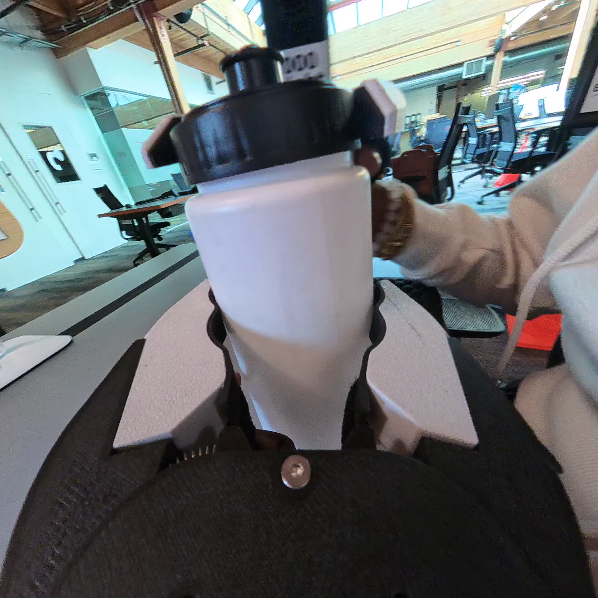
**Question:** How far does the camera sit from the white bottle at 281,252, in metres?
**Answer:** Estimated at 0.077 m.

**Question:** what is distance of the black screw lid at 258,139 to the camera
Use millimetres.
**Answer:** Estimated at 66 mm.

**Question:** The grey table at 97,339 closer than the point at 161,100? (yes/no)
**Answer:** yes

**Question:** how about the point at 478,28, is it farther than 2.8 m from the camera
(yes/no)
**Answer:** yes

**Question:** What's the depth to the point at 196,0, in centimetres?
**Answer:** It's about 331.5 cm away.

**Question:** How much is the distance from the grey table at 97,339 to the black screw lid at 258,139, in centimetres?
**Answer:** Around 46.6 cm.

